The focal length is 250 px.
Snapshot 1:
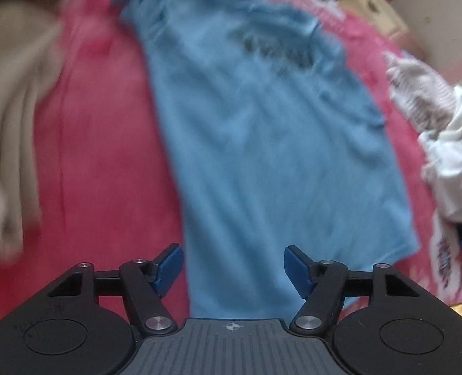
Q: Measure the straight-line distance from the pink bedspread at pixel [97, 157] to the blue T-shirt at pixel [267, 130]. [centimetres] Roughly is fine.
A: 19 cm.
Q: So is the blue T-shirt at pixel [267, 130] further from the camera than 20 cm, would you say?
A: Yes.
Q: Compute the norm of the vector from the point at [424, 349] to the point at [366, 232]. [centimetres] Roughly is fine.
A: 30 cm.
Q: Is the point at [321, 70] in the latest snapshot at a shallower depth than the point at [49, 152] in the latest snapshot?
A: No.
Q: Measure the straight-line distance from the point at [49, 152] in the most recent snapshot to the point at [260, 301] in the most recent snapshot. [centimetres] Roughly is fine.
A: 24 cm.
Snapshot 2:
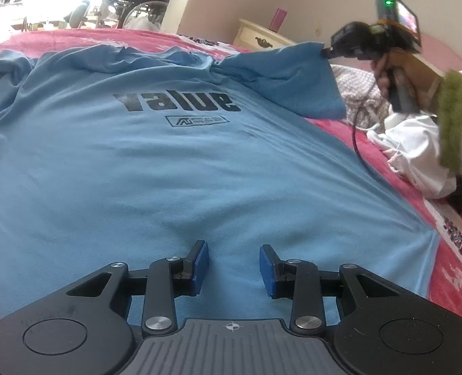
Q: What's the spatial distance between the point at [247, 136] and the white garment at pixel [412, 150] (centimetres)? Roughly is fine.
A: 41 cm.
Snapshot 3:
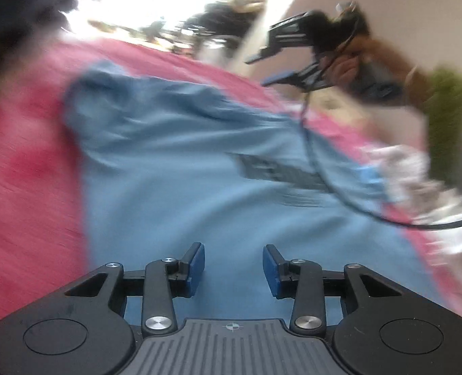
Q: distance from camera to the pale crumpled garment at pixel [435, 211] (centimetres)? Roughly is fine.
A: 51 cm.
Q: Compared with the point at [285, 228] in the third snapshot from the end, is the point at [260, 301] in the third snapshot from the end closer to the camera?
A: Yes.
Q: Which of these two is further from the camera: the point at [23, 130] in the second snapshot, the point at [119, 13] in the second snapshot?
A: The point at [119, 13] in the second snapshot.
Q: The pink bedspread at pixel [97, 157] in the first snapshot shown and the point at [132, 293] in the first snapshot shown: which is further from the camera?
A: The pink bedspread at pixel [97, 157] in the first snapshot shown.
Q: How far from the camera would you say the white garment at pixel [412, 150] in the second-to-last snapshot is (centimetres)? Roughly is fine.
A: 45 cm.
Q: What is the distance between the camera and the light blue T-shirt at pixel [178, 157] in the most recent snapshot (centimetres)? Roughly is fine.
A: 24 cm.
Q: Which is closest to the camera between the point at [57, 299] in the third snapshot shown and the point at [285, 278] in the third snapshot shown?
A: The point at [57, 299] in the third snapshot shown.
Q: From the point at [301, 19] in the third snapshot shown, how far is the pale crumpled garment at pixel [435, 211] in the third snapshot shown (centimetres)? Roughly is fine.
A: 59 cm.
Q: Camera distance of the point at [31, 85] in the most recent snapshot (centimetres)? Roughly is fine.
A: 21 cm.
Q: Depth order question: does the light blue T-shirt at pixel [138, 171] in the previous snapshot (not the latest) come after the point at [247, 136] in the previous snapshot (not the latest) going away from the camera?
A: No.
